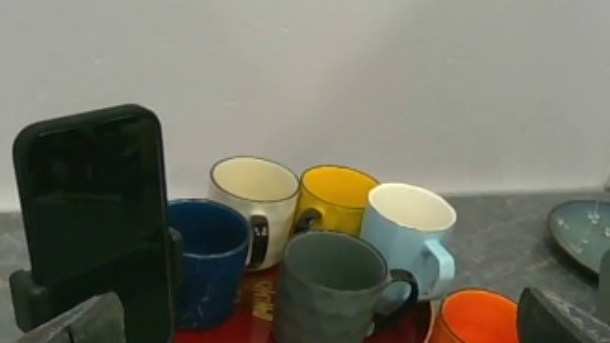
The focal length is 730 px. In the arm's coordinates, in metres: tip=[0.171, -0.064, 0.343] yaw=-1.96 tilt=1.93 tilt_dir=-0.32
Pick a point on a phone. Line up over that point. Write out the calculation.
Phone: at (88, 167)
Spot straight below the gripper: below the picture
Error right in the picture ≈ -0.102 m
Error up in the picture ≈ 0.201 m
Picture right, in the arm's axes = (cos(yaw), sin(yaw)) = (cos(-1.96), sin(-1.96)) = (-0.379, -0.925)
Picture up, in the arm's axes = (-sin(yaw), cos(yaw)) = (0.925, -0.379)
Move = error right · picture right + error up · picture up = -0.102 · (-0.379, -0.925) + 0.201 · (0.925, -0.379) = (0.225, 0.018) m
Goal = tip + move = (0.171, -0.064) + (0.225, 0.018) = (0.396, -0.046) m
Length of the move = √(0.225² + 0.018²) = 0.226 m
Lined up to begin with (within 0.02 m)? 0.226 ≥ 0.02, so no
